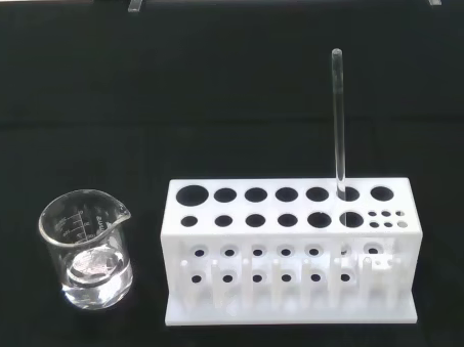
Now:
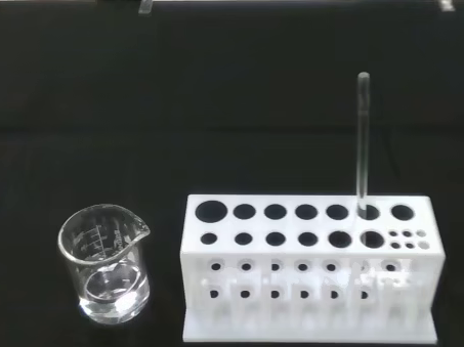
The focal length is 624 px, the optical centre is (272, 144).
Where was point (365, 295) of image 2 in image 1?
[346, 277]
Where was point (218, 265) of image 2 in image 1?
[202, 251]
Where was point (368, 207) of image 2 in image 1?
[347, 189]
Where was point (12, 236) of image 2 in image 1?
out of view
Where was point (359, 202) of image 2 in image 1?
[338, 184]
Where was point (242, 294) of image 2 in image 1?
[224, 279]
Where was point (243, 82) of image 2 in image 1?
[230, 76]
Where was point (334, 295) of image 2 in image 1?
[316, 278]
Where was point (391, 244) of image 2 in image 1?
[370, 223]
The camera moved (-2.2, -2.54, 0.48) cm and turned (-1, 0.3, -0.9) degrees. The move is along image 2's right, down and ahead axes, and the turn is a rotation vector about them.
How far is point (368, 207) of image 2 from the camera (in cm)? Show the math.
Same point in image 1: (347, 189)
Lens distortion: small
Corrected for the turn = (347, 189) rotated by (1, -0.3, 0.9) degrees = (343, 179)
Shift in y = 179 - 207 = -28 px
Pixels from centre = 179 - 144 = 35 px
Depth = (focal length · move down - pixels from centre · move ahead) / shift = (624 · (-2.54) - 35 · 0.48) / (-28) = (-1584.96 - 16.8) / (-28) = -1601.76 / (-28) = 57.2 cm
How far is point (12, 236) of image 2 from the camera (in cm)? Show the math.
Same point in image 1: out of view, so can't triangulate
Depth by eye ≈ 66.4 cm
